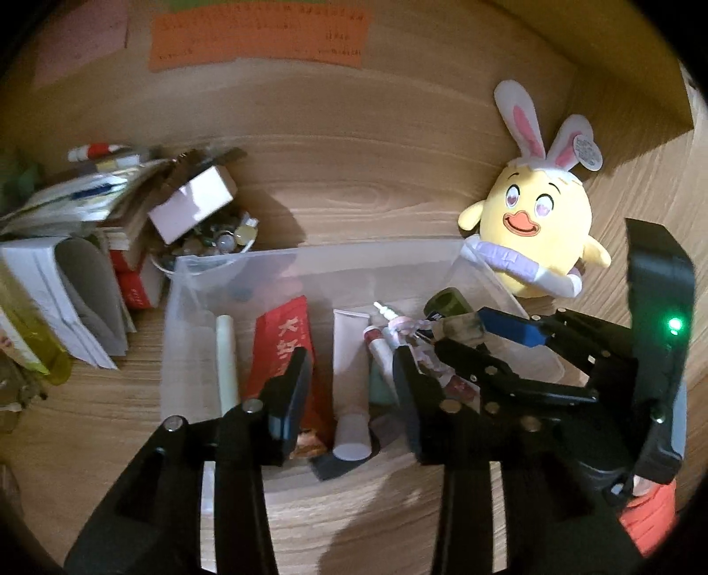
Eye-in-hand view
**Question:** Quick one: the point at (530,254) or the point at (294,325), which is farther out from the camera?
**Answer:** the point at (530,254)

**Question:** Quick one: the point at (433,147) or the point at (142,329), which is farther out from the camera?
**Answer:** the point at (433,147)

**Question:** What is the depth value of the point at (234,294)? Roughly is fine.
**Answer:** 8 inches

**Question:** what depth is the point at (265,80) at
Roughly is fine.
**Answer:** 7 inches

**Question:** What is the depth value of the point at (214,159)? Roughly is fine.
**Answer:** 7 inches

